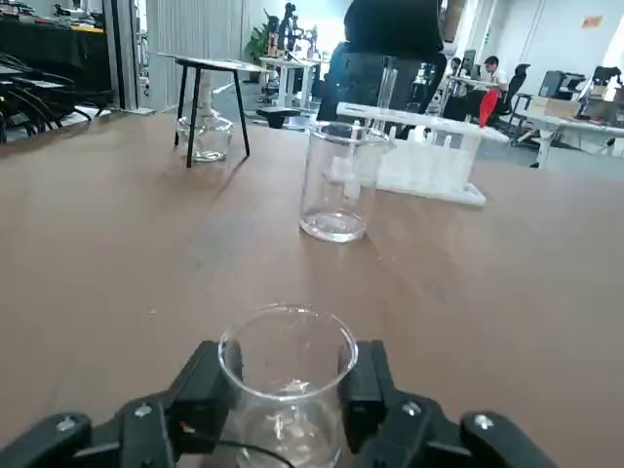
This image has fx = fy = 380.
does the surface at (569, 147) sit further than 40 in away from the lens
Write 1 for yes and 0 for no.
1

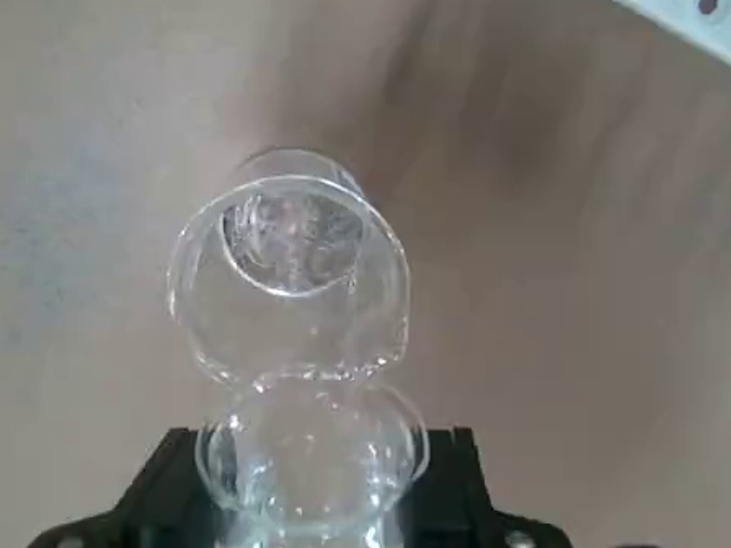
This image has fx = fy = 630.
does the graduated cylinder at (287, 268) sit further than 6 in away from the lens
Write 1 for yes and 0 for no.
1

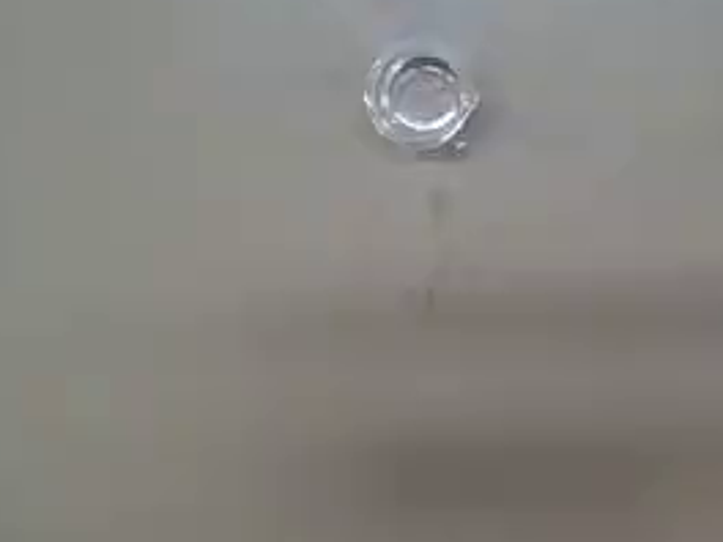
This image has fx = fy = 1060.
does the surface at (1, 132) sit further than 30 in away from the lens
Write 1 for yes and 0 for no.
0

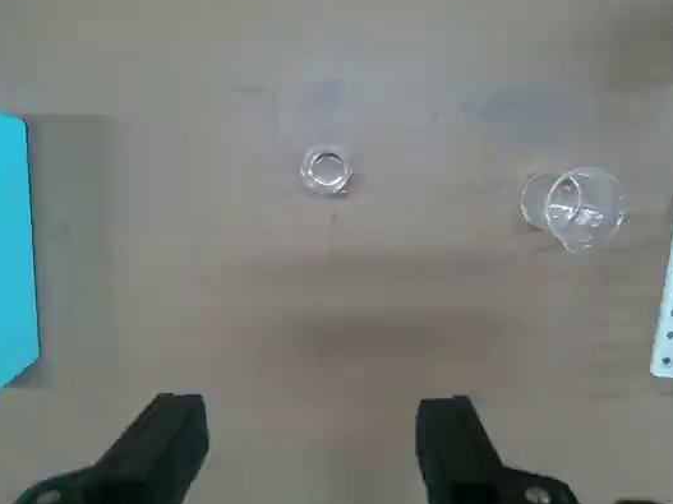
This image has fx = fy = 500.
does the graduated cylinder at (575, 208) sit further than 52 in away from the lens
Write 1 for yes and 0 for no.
0

